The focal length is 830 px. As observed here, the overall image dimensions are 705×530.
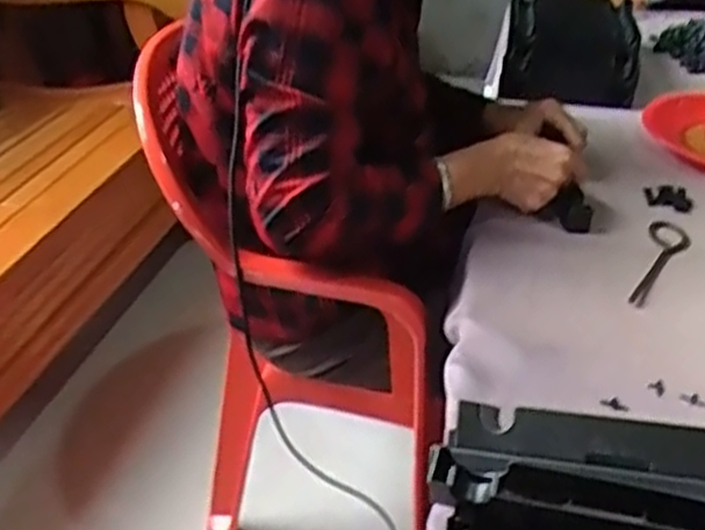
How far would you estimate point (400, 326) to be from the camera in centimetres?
87.5

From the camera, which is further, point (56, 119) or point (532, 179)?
point (56, 119)

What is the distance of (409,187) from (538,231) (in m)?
0.157

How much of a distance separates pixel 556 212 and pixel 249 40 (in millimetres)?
381

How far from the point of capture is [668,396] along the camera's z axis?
0.676 meters

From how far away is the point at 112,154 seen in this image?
5.256 feet

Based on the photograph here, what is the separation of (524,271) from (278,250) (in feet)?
0.823

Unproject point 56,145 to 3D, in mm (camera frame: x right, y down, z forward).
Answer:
(-589, -237, 1675)

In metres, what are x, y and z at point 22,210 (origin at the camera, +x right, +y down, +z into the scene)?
(-0.557, -0.091, 1.426)

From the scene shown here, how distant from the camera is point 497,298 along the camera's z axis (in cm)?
79.4

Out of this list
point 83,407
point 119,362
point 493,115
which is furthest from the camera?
point 119,362

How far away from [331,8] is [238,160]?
0.178 metres

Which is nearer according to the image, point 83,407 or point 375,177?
point 375,177

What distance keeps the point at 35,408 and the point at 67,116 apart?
0.653 m

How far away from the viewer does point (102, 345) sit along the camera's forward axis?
166.8 centimetres

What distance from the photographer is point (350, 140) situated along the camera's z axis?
79.2 centimetres

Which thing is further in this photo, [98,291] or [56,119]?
[56,119]

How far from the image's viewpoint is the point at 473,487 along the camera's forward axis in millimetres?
472

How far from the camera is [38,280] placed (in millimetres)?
1358

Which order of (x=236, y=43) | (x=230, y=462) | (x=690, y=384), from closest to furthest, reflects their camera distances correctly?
(x=690, y=384)
(x=236, y=43)
(x=230, y=462)

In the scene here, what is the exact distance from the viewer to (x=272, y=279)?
889mm

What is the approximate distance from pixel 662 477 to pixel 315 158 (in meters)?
0.442

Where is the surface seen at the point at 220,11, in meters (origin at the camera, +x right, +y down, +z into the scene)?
(-0.128, -0.246, 0.807)
